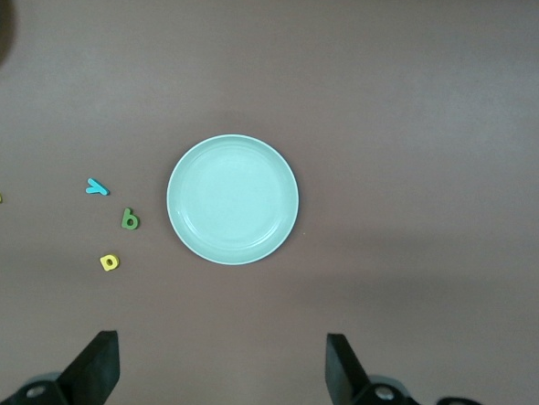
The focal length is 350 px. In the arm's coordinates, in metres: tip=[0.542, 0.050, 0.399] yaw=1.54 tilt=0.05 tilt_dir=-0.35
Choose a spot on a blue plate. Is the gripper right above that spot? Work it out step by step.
Blue plate: pixel (233, 199)
Where the gripper would land: (243, 210)
Error right in the image ~ -0.016 m
Error up in the image ~ 0.017 m
Image right, in the arm's axes = (cos(yaw), sin(yaw)) = (cos(1.54), sin(1.54)) = (0.031, 1.000)
Image up, in the arm's axes = (-sin(yaw), cos(yaw)) = (-1.000, 0.031)
Move = error right * image right + error up * image up = -0.016 * (0.031, 1.000) + 0.017 * (-1.000, 0.031) = (-0.017, -0.015) m
Goal = tip + move = (0.542, 0.050) + (-0.017, -0.015) = (0.525, 0.035) m
Length of the move = sqrt((-0.017)**2 + (-0.015)**2) = 0.023 m
Lined up (within 0.02 m)? 0.023 >= 0.02, so no
